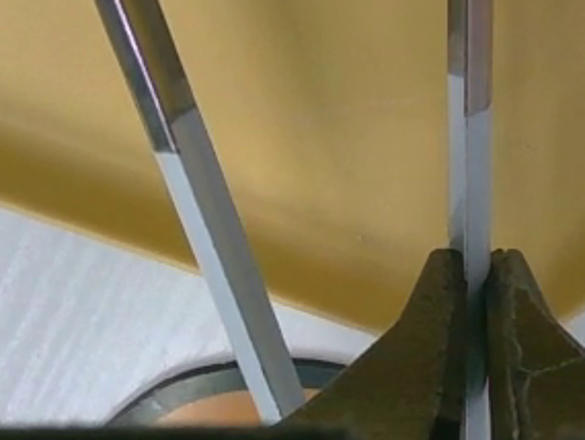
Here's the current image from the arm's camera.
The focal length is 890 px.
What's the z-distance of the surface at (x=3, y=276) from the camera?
approximately 19.7 centimeters
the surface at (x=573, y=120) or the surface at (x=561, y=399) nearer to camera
the surface at (x=561, y=399)
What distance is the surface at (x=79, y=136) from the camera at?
approximately 17.6 centimeters
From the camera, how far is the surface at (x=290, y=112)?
approximately 17.1 centimeters
